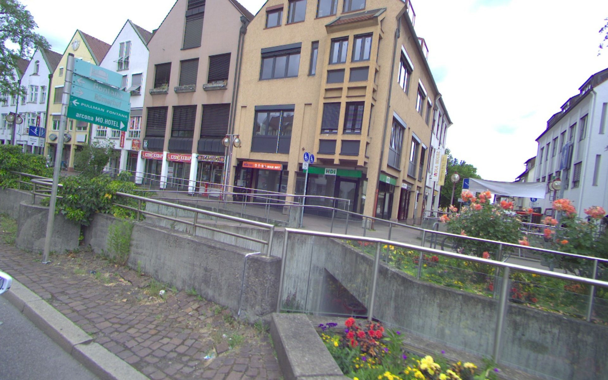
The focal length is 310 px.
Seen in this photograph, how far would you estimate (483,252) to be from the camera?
19.8 ft

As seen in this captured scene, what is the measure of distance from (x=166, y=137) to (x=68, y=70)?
69.8ft

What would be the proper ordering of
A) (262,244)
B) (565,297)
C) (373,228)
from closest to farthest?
(565,297) → (262,244) → (373,228)

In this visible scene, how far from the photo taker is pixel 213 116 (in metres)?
21.8

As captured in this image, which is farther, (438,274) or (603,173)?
(603,173)

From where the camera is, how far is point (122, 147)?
102 ft

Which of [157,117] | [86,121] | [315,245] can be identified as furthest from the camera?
[157,117]

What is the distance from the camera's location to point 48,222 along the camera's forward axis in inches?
180

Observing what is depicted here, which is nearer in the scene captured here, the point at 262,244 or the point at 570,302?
the point at 570,302

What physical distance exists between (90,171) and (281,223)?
748 inches

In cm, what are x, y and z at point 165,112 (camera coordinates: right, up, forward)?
(-1101, 651, 2458)

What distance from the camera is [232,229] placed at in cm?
1213

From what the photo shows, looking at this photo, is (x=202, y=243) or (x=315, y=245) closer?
(x=315, y=245)

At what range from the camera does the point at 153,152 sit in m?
26.5

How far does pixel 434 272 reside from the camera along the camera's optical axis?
6396 mm

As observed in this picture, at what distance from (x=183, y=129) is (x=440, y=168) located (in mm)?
25181

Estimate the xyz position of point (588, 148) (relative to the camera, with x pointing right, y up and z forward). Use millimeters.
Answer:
(18922, 3195, 20850)

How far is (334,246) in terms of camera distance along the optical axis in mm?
9398

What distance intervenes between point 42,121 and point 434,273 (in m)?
52.6

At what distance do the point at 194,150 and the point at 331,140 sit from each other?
36.5 feet

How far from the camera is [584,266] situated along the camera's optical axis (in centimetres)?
468

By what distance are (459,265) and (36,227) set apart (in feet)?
25.8

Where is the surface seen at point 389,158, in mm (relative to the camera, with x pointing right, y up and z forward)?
(4673, 2176, 17483)
